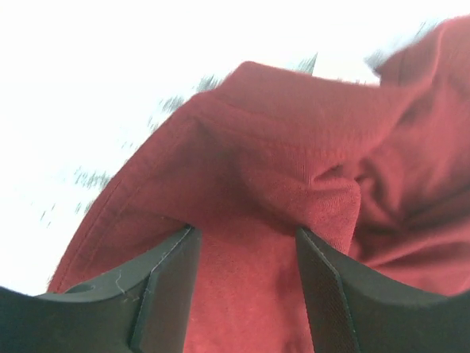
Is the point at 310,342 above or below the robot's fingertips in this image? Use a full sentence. The point at 310,342 appears below the robot's fingertips in the image.
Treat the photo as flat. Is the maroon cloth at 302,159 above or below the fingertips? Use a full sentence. In the photo, the maroon cloth at 302,159 is above the fingertips.
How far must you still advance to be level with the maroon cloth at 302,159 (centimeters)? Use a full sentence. Along the gripper's pointing direction, the maroon cloth at 302,159 lies ahead of the fingertips by 1.5 centimeters.
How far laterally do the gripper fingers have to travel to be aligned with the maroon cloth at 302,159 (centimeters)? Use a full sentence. The lateral shift required before the jaws line up with the maroon cloth at 302,159 is 2.5 centimeters to the right.
